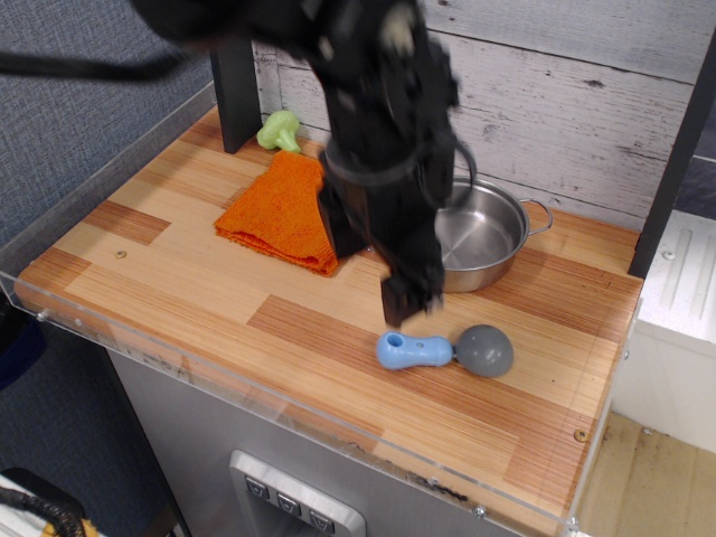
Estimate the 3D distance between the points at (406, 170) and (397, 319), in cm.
8.9
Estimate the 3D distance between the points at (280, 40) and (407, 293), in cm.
15.3
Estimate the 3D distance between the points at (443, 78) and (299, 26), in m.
0.079
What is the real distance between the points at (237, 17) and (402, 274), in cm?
17.7
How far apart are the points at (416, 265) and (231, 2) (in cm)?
16.8
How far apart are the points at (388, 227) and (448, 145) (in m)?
0.048
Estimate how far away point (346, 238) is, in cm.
38.0
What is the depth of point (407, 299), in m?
0.326
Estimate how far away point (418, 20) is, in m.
0.230
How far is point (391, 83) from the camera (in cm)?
23.5
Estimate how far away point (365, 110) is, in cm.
25.5
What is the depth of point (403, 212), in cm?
31.6
